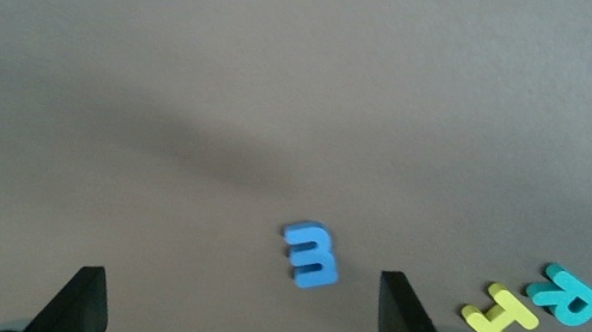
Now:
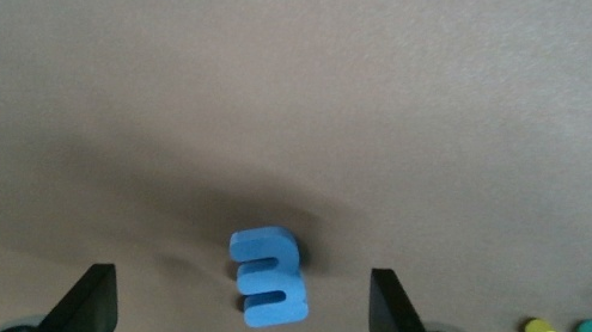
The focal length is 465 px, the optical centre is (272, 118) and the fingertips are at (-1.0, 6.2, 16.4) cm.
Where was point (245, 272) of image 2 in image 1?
[295, 251]
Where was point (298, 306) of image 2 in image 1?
[331, 273]
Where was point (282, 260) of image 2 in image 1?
[320, 244]
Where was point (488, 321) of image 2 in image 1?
[461, 284]
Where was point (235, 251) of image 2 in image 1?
[288, 238]
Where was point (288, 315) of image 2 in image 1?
[325, 280]
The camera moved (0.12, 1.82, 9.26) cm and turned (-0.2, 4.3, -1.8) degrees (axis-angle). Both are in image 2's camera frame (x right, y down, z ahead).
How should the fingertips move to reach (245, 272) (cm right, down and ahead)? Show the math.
Same point in image 1: (295, 251)
Lens distortion: small
Corrected for the turn = (295, 251) rotated by (0.2, -4.3, 1.8) degrees = (256, 249)
Shift in y = 249 - 272 = -23 px
Pixels from centre = 249 - 118 = 131 px
Depth = (focal length * move down - pixels from centre * move ahead) / shift = (465 * 1.82 - 131 * 9.26) / (-23) = (846.3 - 1213.06) / (-23) = -366.76 / (-23) = 15.9 cm
Right of the camera = (x - centre x) * depth / focal length = (245 - 272) * 15.9 / 465 = -0.9 cm
Down from the camera = (y - centre y) * depth / focal length = (272 - 118) * 15.9 / 465 = 5.3 cm
From the fingertips = (right, down, depth) - fingertips = (-0.9, 5.3, 15.9) - (-1.0, 6.2, 16.4) = (0.1, -0.9, -0.5) cm
If I closed now, would that point be between the fingertips? maybe
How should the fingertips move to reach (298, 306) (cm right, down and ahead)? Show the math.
Same point in image 1: (331, 273)
Lens distortion: small
Corrected for the turn = (331, 273) rotated by (0.2, -4.3, 1.8) degrees = (291, 271)
Shift in y = 271 - 306 = -35 px
Pixels from centre = 271 - 118 = 153 px
Depth = (focal length * move down - pixels from centre * move ahead) / shift = (465 * 1.82 - 153 * 9.26) / (-35) = (846.3 - 1416.78) / (-35) = -570.48 / (-35) = 16.3 cm
Right of the camera = (x - centre x) * depth / focal length = (298 - 272) * 16.3 / 465 = 0.9 cm
Down from the camera = (y - centre y) * depth / focal length = (306 - 118) * 16.3 / 465 = 6.6 cm
From the fingertips = (right, down, depth) - fingertips = (0.9, 6.6, 16.3) - (-1.0, 6.2, 16.4) = (1.9, 0.4, -0.1) cm
If I closed now, would that point be between the fingertips? yes
